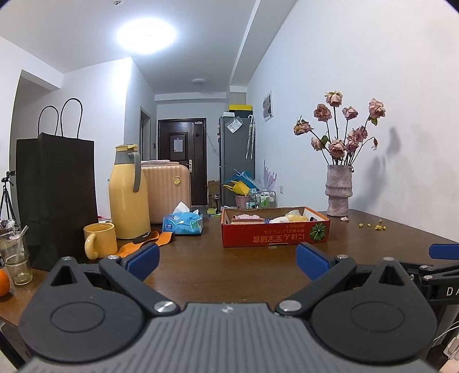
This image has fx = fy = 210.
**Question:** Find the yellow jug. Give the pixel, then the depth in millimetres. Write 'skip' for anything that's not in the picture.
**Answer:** (x=127, y=195), 616 mm

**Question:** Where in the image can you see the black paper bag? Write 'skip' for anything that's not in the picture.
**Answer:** (x=55, y=195)

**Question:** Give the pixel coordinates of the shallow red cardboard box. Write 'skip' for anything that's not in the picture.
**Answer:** (x=275, y=233)

